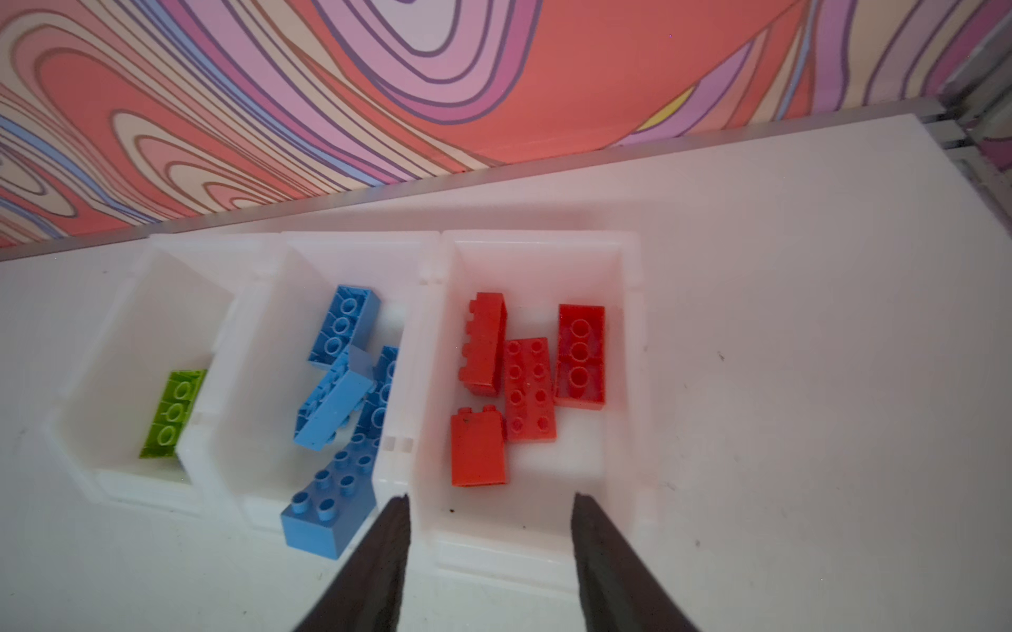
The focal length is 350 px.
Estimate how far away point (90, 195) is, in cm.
40.5
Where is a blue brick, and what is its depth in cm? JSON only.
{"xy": [349, 319], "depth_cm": 28.1}
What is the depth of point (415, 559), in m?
0.190
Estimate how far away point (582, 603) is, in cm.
8.6
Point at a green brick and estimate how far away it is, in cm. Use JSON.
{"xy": [184, 383], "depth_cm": 28.4}
